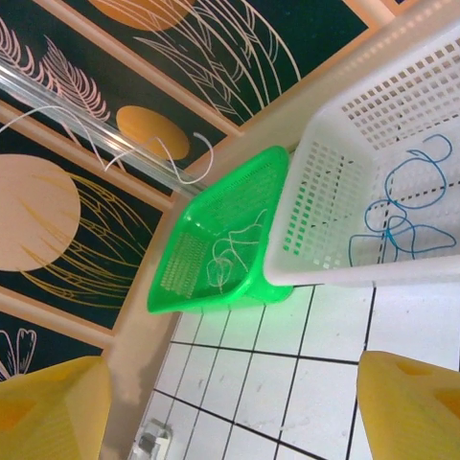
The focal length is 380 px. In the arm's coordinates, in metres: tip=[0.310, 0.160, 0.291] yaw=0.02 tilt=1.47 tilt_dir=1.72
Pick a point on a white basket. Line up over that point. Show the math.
White basket: pixel (458, 88)
Spot straight below the gripper: right of the image
Error right in the image: about 0.130 m, ignoring height (the point only appears left of the landing spot because of the viewpoint)
Error up in the image: about 0.359 m
Image right, in the arm's axes = (cos(yaw), sin(yaw)) = (cos(0.02), sin(0.02)) = (1.000, 0.020)
Image up, in the arm's axes = (-sin(yaw), cos(yaw)) = (-0.020, 1.000)
Move = error right * image right + error up * image up = 0.130 * (1.000, 0.020) + 0.359 * (-0.020, 1.000) = (0.123, 0.362) m
New position = tip + move = (0.310, 0.160) + (0.123, 0.362) = (0.433, 0.522) m
Length of the move = sqrt(0.123^2 + 0.362^2) = 0.382 m
Lined up before the move (within 0.02 m)? 0.382 >= 0.02, so no
